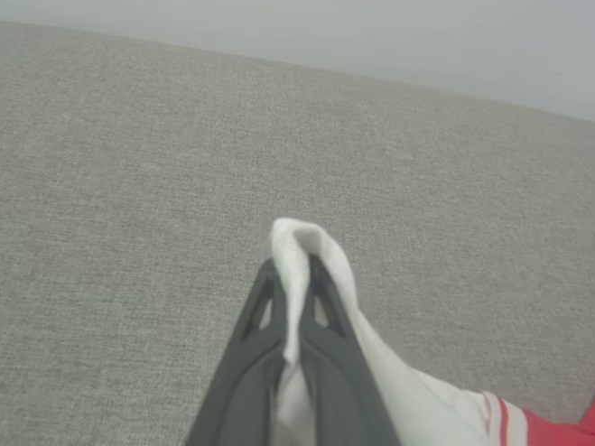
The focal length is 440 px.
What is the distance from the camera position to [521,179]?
0.33 metres

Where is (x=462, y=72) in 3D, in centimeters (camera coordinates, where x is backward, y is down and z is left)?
(-60.8, -20.9, -22.8)

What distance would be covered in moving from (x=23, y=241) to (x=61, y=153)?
2.76 inches

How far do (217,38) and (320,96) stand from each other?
0.27 m

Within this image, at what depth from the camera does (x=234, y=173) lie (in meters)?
0.28

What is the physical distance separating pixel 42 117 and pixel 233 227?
15.3cm

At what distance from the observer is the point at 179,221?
24.0cm

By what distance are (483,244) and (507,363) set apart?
0.08m

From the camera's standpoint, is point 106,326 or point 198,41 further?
point 198,41

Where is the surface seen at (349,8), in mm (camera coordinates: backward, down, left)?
(-551, -266, -65)

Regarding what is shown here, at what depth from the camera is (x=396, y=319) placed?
0.716 feet

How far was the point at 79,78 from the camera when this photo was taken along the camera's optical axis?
33.3cm

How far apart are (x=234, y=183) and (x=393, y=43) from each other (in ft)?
1.35

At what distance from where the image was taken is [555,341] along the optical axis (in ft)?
0.73

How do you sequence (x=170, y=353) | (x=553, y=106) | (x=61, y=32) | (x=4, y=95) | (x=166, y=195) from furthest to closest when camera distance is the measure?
(x=553, y=106) > (x=61, y=32) > (x=4, y=95) > (x=166, y=195) > (x=170, y=353)

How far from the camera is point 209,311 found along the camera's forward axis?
0.20m

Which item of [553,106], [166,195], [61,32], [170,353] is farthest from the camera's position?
[553,106]

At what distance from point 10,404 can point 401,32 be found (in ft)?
1.87

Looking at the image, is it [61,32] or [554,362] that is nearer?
[554,362]

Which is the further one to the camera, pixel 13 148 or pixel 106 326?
pixel 13 148

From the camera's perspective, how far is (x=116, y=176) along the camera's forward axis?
0.26m

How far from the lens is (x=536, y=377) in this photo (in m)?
0.21

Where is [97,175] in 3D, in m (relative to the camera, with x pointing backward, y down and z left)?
(-0.255, -0.027, 0.113)
